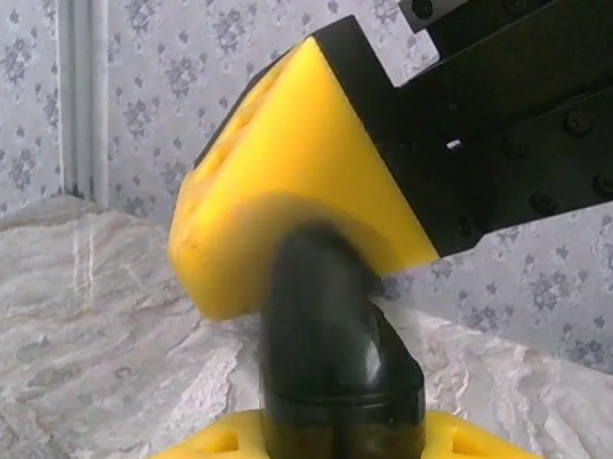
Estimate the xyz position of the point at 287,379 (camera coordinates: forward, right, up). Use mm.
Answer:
(78, -2, -19)

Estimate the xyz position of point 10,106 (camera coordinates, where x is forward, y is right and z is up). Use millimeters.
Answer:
(713, -335, 140)

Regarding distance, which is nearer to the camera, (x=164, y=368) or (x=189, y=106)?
(x=164, y=368)

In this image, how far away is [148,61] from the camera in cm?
76.4

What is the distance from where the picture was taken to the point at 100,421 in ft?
1.516

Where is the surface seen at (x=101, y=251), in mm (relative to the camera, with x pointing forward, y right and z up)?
(677, -219, -24)

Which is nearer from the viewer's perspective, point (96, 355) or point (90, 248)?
point (96, 355)

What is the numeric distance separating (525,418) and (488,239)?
214mm

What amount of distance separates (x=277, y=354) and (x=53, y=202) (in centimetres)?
75.2

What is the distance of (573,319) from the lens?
675 millimetres

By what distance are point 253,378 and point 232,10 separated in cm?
40.9

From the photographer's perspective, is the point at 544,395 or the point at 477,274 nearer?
the point at 544,395

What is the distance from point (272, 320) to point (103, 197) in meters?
0.822

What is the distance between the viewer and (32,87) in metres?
0.735

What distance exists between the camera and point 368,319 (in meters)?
0.081

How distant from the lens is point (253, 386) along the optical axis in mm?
520

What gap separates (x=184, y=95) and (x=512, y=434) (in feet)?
1.712

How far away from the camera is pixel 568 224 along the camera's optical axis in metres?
0.642

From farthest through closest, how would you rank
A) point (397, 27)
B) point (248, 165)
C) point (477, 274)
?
point (477, 274), point (397, 27), point (248, 165)

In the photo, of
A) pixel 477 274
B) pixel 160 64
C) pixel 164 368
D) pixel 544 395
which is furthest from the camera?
pixel 160 64

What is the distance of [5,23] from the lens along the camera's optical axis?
2.205 ft

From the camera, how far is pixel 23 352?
517mm

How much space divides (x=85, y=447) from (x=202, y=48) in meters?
0.466
